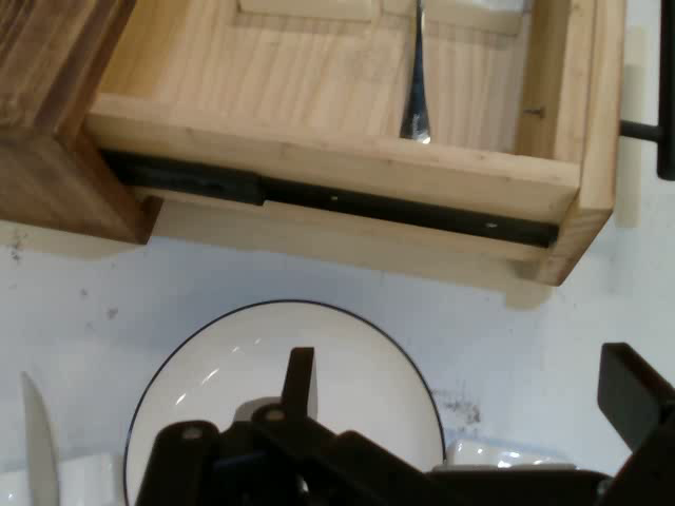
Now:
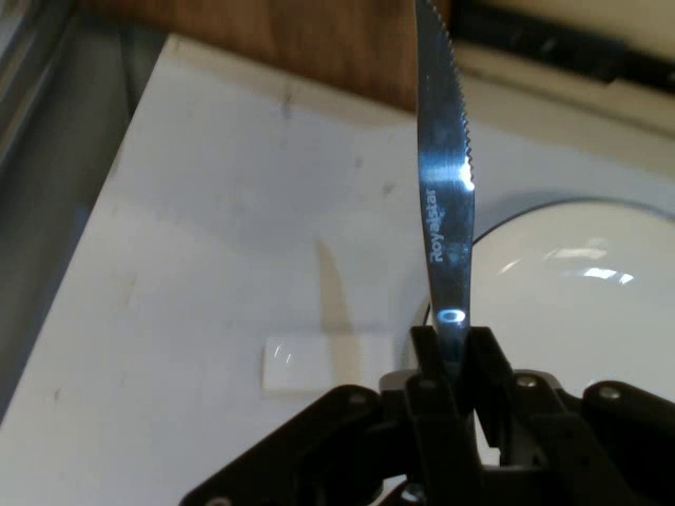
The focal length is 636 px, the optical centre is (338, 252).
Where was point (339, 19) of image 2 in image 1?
[21, 183]
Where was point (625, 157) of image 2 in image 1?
[313, 254]
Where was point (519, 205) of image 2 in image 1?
[227, 312]
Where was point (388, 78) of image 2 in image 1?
[91, 220]
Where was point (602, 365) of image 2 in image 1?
hidden
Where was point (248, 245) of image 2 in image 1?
out of view
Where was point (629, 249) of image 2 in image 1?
[311, 339]
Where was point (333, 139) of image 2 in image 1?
[60, 278]
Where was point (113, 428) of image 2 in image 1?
out of view
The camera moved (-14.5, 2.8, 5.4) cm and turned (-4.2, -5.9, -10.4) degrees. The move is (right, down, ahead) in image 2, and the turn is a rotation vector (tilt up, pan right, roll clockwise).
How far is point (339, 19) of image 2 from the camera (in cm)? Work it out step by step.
Match in image 1: (21, 183)
Lens distortion: small
Without the rotation = (21, 183) rotated by (4.2, 5.9, 10.4) degrees = (116, 91)
Shift in x = 116 - 339 = -223 px
Pixels from centre = 116 - 338 = -222 px
Depth = (focal length · move right - pixels from centre · move ahead) / shift = (636 · (-14.5) - (-222) · 5.4) / (-223) = (-9222 - (-1198.8)) / (-223) = -8023.2 / (-223) = 36.0 cm
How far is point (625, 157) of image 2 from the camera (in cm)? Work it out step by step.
Match in image 1: (313, 254)
Lens distortion: small
Without the rotation = (313, 254) rotated by (4.2, 5.9, 10.4) degrees = (383, 209)
Shift in x = 383 - 625 = -242 px
Pixels from centre = 383 - 338 = 45 px
Depth = (focal length · move right - pixels from centre · move ahead) / shift = (636 · (-14.5) - 45 · 5.4) / (-242) = (-9222 - 243) / (-242) = -9465 / (-242) = 39.1 cm
